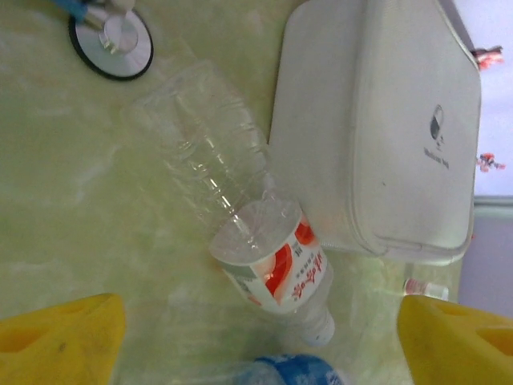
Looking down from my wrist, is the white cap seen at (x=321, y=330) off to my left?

no

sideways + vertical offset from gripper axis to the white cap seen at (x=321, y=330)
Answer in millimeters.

Go 48 mm right and 145 mm down.

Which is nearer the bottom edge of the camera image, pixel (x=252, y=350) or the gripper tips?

Pixel (x=252, y=350) is nearer the bottom of the camera image than the gripper tips.

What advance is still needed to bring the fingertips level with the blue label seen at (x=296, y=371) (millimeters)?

69 mm ahead.

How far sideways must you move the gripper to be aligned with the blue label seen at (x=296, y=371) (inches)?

Maybe 1.1 in right.

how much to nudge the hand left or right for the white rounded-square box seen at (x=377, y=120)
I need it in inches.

Roughly 3.0 in right.

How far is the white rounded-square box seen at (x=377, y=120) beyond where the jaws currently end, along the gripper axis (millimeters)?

Something like 138 mm.

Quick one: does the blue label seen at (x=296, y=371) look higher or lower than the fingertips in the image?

The blue label seen at (x=296, y=371) is lower in the image.

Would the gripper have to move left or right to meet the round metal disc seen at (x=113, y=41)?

Left!

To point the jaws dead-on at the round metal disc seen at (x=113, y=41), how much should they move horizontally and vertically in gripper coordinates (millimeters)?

Move 83 mm left and 61 mm up.

